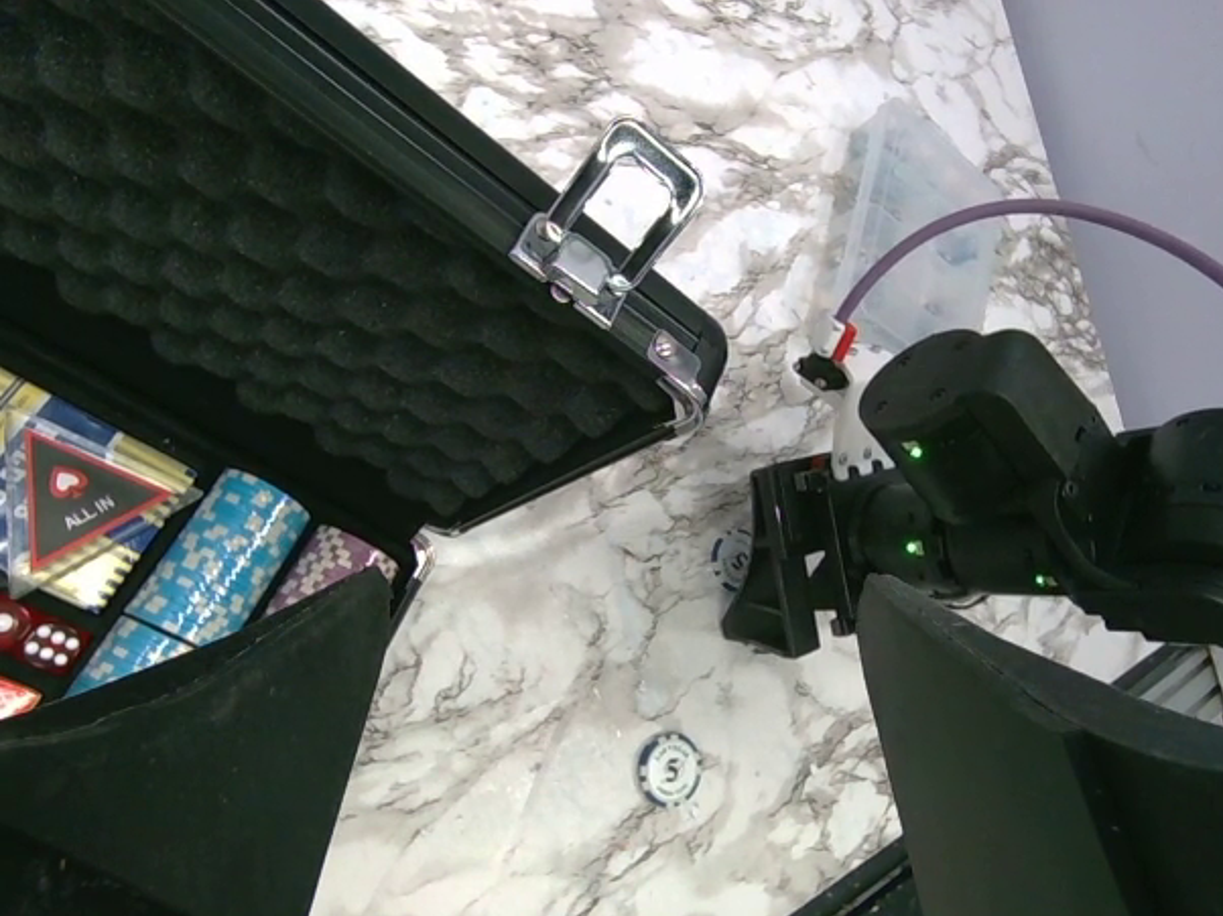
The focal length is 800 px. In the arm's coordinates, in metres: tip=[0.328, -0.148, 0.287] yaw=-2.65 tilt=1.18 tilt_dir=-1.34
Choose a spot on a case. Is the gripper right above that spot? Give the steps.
Case: at (277, 263)
Going straight down, the gripper lands at: (341, 647)
Error right in the picture ≈ -0.057 m
Error up in the picture ≈ 0.105 m
Picture right, in the arm's axes = (cos(yaw), sin(yaw)) = (cos(-2.65), sin(-2.65)) = (-0.882, -0.472)
Picture up, in the arm's axes = (-sin(yaw), cos(yaw)) = (0.472, -0.882)
Move = error right · picture right + error up · picture up = -0.057 · (-0.882, -0.472) + 0.105 · (0.472, -0.882) = (0.100, -0.066) m
Target = tip + move = (0.328, -0.148) + (0.100, -0.066) = (0.428, -0.214) m
Length of the move = √(0.100² + (-0.066)²) = 0.120 m
Lined up (within 0.02 m)? 0.120 ≥ 0.02, so no
